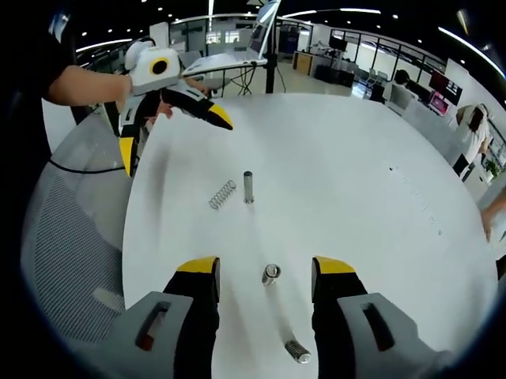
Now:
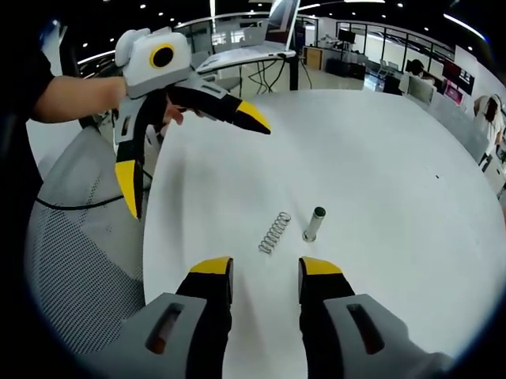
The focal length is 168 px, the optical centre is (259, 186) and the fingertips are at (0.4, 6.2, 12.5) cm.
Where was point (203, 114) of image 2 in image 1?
[185, 112]
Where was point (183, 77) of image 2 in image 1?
[173, 83]
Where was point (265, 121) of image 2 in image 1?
[229, 120]
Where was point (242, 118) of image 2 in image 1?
[212, 116]
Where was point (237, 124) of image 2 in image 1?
[209, 121]
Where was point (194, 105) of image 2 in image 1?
[179, 104]
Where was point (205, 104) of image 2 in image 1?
[187, 104]
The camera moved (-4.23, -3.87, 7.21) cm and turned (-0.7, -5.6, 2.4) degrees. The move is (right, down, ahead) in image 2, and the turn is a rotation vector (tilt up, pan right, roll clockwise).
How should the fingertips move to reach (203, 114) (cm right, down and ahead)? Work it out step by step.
In image 1: (185, 112)
Lens distortion: too large to triangulate
Depth ~ 17.8 cm
Right of the camera ~ -6.7 cm
Down from the camera ~ -8.5 cm
Offset = (right, down, depth) - fingertips = (-6.7, -8.5, 17.8) - (0.4, 6.2, 12.5) = (-7.1, -14.7, 5.3) cm
Between the fingers? no
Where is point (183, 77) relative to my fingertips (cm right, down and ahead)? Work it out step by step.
In image 1: (173, 83)
Lens distortion: too large to triangulate
Depth ~ 13.5 cm
Right of the camera ~ -8.0 cm
Down from the camera ~ -11.4 cm
Offset = (right, down, depth) - fingertips = (-8.0, -11.4, 13.5) - (0.4, 6.2, 12.5) = (-8.4, -17.6, 1.0) cm
Between the fingers? no
